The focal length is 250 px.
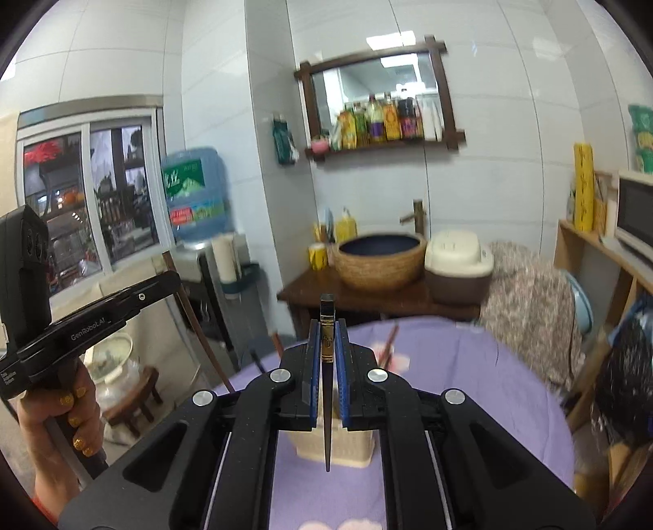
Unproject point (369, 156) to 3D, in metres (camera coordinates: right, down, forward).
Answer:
(0.207, -0.511, 1.118)

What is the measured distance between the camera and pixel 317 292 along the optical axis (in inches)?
39.18

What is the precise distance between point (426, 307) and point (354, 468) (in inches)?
22.25

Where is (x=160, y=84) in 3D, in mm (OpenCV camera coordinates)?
(-858, -926, 827)

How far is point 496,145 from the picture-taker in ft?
2.752

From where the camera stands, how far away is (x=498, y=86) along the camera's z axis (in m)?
0.712

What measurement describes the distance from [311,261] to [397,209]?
494mm

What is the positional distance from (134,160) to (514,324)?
172.2 centimetres

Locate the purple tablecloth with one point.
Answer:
(469, 379)

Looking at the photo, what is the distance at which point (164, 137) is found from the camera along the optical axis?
3.093ft

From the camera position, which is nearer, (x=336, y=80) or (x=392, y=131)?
(x=392, y=131)

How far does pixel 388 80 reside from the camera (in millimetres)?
931

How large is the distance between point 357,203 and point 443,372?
36.82 inches

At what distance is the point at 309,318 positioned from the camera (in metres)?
1.043

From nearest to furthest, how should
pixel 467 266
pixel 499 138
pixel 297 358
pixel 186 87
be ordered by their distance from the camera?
pixel 297 358 → pixel 467 266 → pixel 499 138 → pixel 186 87

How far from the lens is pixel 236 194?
40.16 inches

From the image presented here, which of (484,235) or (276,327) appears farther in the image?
(276,327)

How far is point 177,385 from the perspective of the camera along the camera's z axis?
1.031 meters
